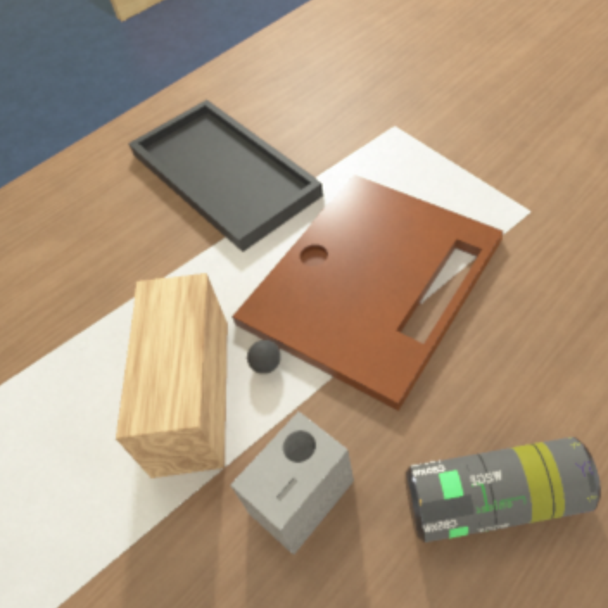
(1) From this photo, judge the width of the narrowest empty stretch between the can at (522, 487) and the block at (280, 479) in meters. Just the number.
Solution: 0.041
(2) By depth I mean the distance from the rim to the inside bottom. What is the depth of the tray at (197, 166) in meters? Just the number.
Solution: 0.012
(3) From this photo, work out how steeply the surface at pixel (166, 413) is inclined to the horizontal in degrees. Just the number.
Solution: 0
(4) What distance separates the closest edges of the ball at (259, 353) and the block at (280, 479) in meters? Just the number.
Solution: 0.072
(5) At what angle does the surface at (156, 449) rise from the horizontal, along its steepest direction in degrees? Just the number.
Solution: 90
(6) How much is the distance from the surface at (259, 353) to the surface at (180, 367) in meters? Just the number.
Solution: 0.081
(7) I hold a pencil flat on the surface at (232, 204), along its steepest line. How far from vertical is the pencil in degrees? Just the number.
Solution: 90
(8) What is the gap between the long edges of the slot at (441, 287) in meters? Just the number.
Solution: 0.028
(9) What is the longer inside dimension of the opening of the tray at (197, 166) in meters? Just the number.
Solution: 0.207
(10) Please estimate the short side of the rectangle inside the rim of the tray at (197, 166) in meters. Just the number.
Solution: 0.099
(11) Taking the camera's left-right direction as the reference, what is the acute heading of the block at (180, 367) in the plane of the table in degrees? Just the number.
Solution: 86
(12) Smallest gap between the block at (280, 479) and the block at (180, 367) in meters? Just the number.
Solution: 0.040
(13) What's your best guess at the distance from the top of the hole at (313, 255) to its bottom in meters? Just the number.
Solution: 0.009
